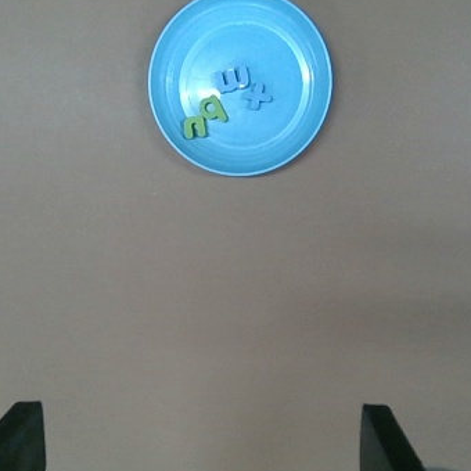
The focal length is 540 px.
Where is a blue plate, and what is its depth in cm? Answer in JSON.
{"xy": [238, 72], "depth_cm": 59.6}
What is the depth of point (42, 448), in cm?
15.3
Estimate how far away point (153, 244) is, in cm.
63.6
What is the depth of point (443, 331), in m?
0.636
